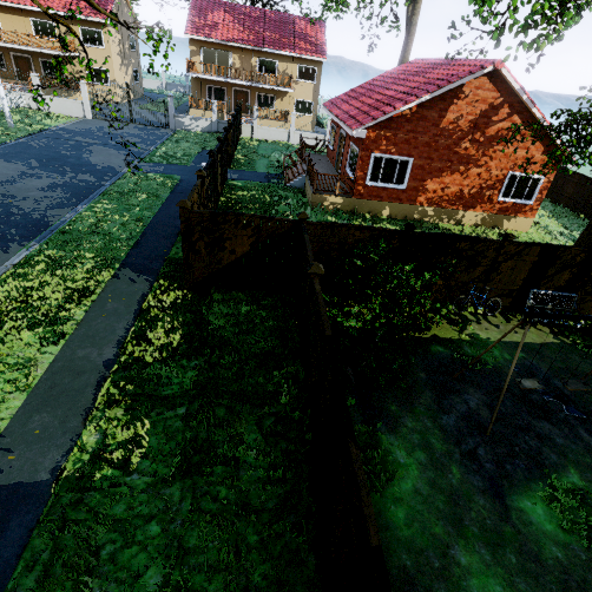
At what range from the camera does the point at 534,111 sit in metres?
16.8

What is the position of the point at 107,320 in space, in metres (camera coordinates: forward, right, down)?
(9.67, -4.61, 0.64)

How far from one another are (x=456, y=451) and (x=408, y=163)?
14573 mm

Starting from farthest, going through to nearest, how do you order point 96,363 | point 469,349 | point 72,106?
point 72,106 → point 469,349 → point 96,363

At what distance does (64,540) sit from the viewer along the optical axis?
5193mm

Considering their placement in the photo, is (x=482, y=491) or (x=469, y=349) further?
(x=469, y=349)

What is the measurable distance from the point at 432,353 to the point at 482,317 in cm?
313

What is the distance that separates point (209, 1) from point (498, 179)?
3762 centimetres

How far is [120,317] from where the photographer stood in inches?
386

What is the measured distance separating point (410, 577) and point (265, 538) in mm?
2119

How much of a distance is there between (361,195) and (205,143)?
15980 mm

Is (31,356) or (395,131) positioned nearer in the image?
(31,356)

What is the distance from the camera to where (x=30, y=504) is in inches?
221

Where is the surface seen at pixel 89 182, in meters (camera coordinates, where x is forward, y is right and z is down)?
(19.03, -9.65, -5.25)

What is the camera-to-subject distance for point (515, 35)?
36.4 ft

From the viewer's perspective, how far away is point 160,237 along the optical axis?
14.3 m

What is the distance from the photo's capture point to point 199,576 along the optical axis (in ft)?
15.9

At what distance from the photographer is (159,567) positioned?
4907mm

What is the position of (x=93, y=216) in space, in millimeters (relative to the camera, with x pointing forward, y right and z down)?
(15374, -7677, -2968)

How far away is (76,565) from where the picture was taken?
484 cm

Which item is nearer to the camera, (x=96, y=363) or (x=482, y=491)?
(x=482, y=491)

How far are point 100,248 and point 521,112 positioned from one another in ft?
60.1

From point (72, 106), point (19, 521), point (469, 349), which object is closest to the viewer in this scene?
point (19, 521)
